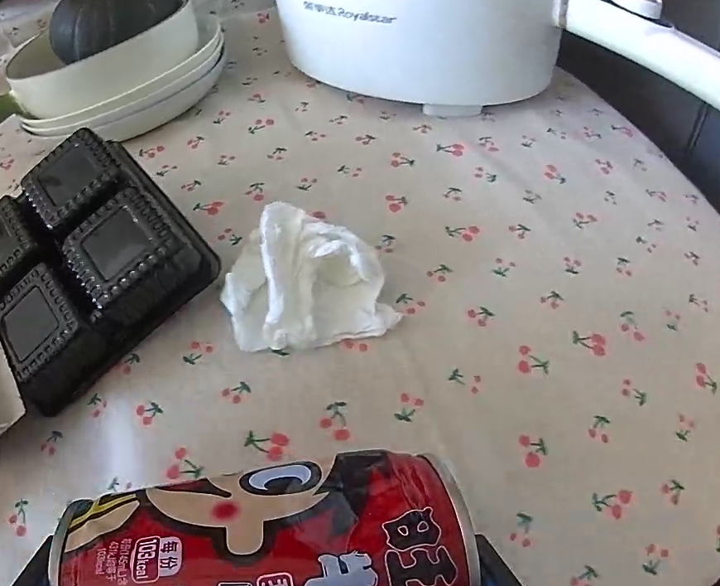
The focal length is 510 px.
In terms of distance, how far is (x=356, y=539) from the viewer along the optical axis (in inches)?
3.44

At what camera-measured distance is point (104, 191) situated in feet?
0.695

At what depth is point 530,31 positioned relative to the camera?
293 mm

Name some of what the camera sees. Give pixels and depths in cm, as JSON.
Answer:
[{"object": "white electric pot", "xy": [415, 12], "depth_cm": 27.5}, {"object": "dark squash", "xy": [111, 18], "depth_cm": 28.9}, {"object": "black plastic tray", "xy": [92, 252], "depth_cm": 19.9}, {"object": "crumpled white tissue", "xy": [307, 283], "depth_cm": 21.5}, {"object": "cherry-print tablecloth", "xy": [554, 317], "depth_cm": 23.0}]

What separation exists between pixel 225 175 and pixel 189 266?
10.4 cm

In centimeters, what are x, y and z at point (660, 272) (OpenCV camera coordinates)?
(16.9, -2.0, 25.1)

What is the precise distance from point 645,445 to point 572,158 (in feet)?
0.644

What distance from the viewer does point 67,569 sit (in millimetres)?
76

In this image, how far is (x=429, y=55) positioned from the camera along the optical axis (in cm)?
29.9

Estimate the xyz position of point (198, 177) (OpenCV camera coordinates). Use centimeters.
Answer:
(-9.7, -7.4, 30.1)

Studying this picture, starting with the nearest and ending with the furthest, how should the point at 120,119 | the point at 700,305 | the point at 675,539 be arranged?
the point at 675,539 < the point at 700,305 < the point at 120,119

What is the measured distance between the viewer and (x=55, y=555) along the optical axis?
3.07 inches

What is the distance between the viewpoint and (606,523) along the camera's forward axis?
16.7 centimetres

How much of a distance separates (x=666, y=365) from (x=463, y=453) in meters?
0.117

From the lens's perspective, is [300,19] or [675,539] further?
[300,19]

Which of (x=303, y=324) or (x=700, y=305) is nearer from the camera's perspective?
(x=303, y=324)

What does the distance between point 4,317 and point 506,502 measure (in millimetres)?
228

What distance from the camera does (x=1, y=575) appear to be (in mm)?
157
